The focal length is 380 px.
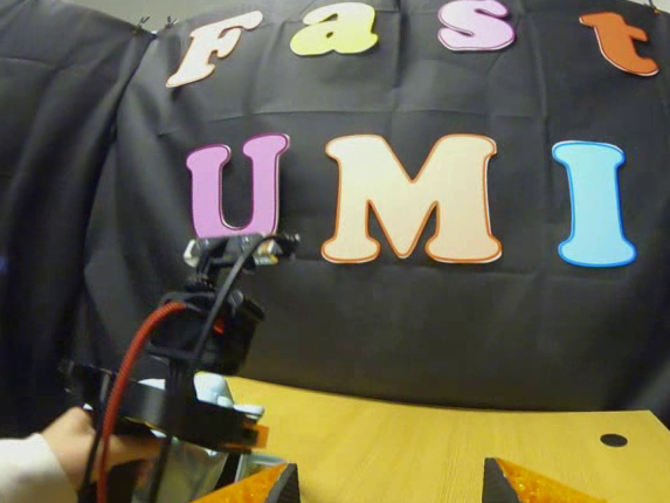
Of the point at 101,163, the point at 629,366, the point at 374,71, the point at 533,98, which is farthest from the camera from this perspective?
the point at 101,163

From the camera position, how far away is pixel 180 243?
90.6cm

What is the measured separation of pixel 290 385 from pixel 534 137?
0.85 metres

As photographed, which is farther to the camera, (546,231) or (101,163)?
(101,163)

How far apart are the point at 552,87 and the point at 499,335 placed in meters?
0.69

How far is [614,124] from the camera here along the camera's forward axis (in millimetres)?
656

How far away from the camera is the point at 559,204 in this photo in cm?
65.7

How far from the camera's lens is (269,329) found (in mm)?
820

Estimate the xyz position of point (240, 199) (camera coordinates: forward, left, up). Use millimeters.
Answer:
(857, 222, 141)

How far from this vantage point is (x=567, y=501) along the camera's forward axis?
76 mm

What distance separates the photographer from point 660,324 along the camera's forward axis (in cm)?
55.0

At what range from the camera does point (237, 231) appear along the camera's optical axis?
0.85 metres

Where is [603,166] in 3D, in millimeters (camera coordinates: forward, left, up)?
(641, -557, 232)

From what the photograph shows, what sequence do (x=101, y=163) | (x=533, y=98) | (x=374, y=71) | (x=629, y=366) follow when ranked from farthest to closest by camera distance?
(x=101, y=163) → (x=374, y=71) → (x=533, y=98) → (x=629, y=366)

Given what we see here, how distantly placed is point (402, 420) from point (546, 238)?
497mm

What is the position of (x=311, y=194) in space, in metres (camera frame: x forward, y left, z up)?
(0.811, 0.053, 0.140)

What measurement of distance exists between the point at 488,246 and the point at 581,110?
46.3 centimetres

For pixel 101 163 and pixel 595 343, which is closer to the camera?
pixel 595 343

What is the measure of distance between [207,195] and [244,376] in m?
0.51

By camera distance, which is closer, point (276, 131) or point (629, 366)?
point (629, 366)

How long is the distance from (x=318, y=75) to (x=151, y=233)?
639 millimetres

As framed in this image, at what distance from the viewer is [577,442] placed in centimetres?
47.3

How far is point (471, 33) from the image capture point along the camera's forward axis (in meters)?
0.84
